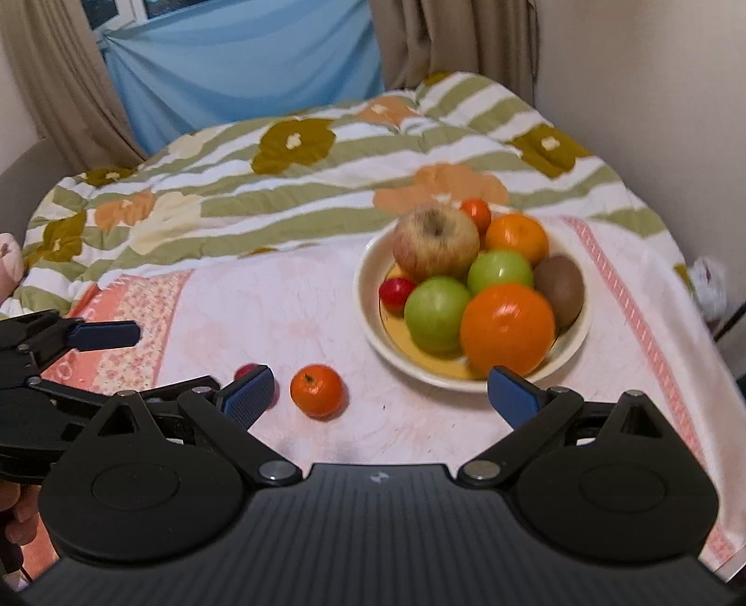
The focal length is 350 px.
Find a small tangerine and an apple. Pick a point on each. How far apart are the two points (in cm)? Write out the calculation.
Small tangerine: pixel (317, 389), depth ≈ 23.1 cm
Apple: pixel (436, 243), depth ≈ 26.4 cm
Difference in the image plane ≈ 13.6 cm
Depth difference = 26.4 - 23.1 = 3.3 cm
Straight-line distance = sqrt(difference in the image plane^2 + depth difference^2) = sqrt(13.6^2 + 3.3^2) = 14.0 cm
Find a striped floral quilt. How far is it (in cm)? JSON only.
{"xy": [327, 159], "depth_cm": 81.3}
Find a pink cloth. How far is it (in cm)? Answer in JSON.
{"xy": [289, 317], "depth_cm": 31.1}
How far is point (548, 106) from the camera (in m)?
1.139
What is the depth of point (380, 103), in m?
1.055
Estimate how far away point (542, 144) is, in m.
0.780
